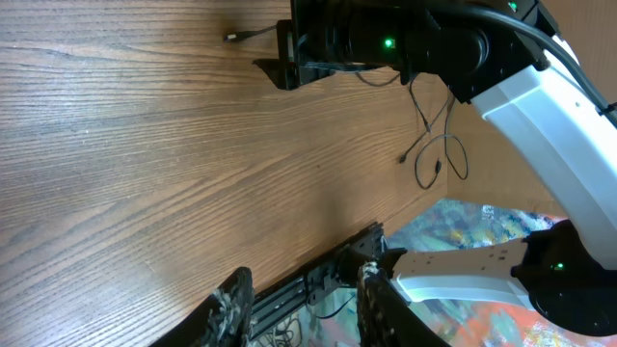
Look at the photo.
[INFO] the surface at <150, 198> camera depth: 36.8 cm
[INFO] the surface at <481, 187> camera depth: 91.6 cm
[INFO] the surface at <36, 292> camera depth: 30.3 cm
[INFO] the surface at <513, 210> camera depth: 88.8 cm
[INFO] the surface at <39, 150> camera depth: 29.3 cm
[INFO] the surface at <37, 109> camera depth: 28.9 cm
